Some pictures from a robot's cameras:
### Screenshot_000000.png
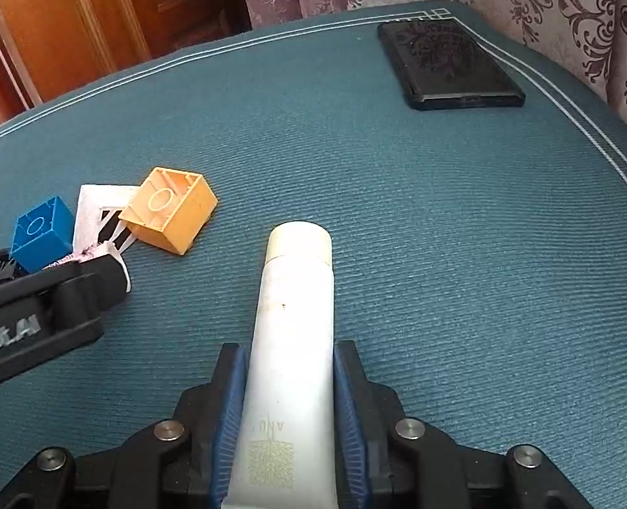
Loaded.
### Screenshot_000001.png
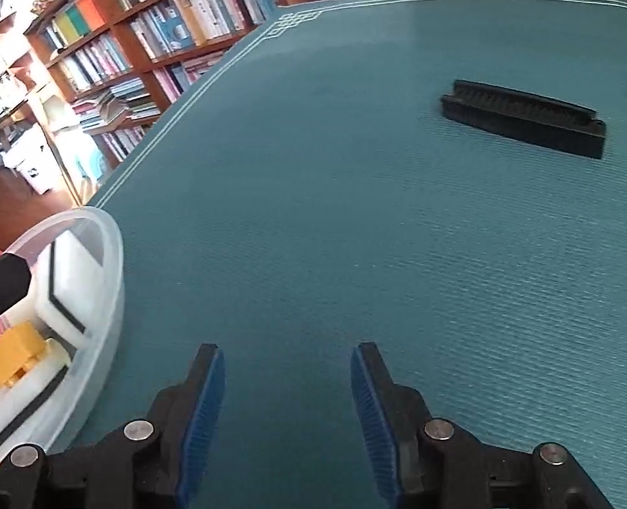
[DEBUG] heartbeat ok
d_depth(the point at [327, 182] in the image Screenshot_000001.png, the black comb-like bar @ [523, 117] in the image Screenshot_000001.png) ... 4.4 cm.
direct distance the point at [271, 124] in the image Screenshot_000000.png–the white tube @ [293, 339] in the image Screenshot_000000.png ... 16.5 cm.
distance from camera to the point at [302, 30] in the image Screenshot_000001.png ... 42.6 cm.
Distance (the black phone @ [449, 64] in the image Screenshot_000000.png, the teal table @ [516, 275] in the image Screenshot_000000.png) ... 17.6 cm.
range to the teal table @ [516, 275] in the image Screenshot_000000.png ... 13.9 cm.
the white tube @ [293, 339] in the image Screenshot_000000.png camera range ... 11.1 cm.
